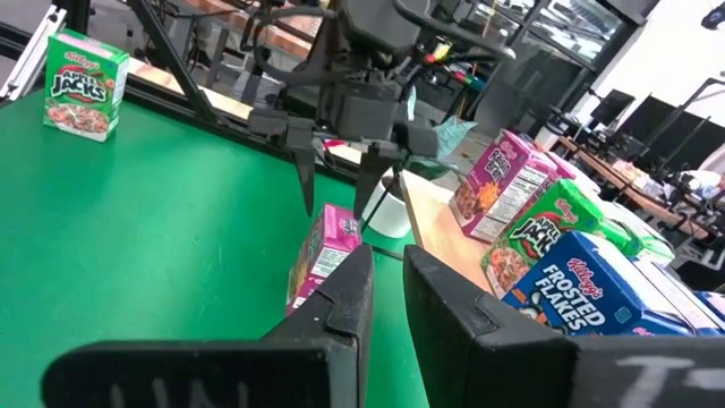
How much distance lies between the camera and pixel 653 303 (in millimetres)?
194

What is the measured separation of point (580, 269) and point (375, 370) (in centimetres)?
26.9

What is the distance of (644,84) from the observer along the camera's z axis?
437.0cm

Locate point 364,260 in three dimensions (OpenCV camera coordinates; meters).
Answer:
(0.001, 0.014, 0.094)

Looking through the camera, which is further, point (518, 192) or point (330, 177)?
point (330, 177)

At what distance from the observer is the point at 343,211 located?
1.366 ft

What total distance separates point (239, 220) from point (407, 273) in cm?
45.2

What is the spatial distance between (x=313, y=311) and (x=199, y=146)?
617 millimetres

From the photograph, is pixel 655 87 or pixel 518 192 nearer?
pixel 518 192

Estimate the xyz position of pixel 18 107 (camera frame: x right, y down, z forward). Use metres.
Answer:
(-0.458, -0.127, 0.491)

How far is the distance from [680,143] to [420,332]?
4373mm

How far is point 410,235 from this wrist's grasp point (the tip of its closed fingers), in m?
0.60

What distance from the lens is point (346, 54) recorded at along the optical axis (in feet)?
1.06

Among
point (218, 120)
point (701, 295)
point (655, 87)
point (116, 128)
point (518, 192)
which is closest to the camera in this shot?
point (701, 295)

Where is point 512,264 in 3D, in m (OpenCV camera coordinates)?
(0.150, 0.062, 0.369)

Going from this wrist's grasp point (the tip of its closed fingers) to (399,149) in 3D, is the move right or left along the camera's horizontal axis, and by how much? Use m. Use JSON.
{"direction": "right", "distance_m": 0.027}

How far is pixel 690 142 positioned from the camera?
329.8cm

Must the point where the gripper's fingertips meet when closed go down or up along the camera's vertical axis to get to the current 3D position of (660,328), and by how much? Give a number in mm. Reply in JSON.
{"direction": "down", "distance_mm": 47}

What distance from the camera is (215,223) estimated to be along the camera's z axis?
485 millimetres

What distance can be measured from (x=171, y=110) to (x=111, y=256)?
34.7cm

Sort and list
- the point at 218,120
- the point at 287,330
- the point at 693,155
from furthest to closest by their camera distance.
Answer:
the point at 693,155, the point at 218,120, the point at 287,330

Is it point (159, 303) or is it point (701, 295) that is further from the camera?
point (159, 303)

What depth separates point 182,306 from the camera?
0.37 meters

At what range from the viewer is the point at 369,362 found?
1.380ft

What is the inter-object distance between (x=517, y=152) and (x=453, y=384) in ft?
1.30

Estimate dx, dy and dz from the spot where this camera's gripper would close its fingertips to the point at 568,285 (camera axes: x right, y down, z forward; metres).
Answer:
(0.117, 0.032, 0.118)

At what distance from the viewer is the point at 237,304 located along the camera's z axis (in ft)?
1.32
